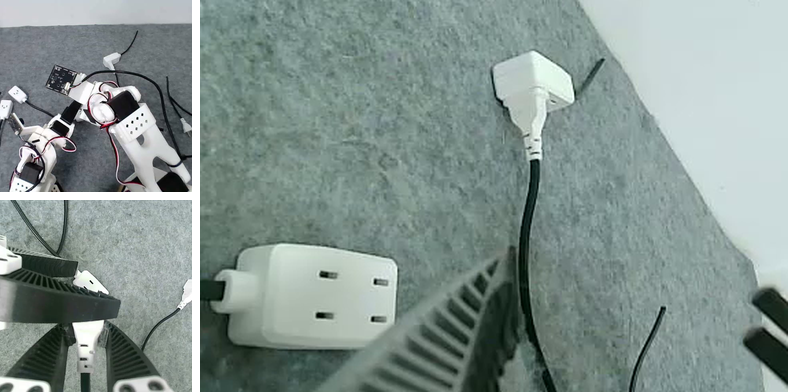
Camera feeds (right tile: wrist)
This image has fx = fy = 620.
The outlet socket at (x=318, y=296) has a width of 0.029m.
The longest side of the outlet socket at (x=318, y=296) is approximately 0.052m.
